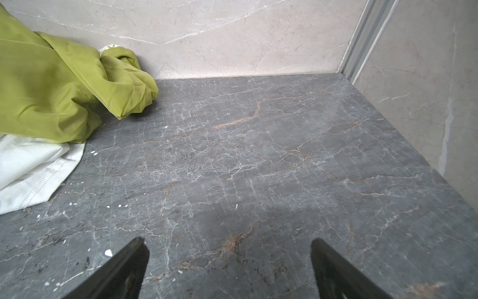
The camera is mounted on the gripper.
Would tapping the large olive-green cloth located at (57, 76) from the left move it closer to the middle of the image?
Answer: Yes.
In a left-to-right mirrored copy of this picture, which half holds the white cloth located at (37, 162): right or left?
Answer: Right.
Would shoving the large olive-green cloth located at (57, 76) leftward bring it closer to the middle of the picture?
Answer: No.
